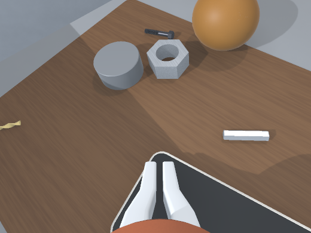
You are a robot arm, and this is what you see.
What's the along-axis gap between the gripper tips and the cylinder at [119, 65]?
8.0 centimetres
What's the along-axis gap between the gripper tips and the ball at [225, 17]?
6.9 centimetres
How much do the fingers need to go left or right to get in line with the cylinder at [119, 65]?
left: 4.0 centimetres
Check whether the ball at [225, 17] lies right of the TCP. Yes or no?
yes
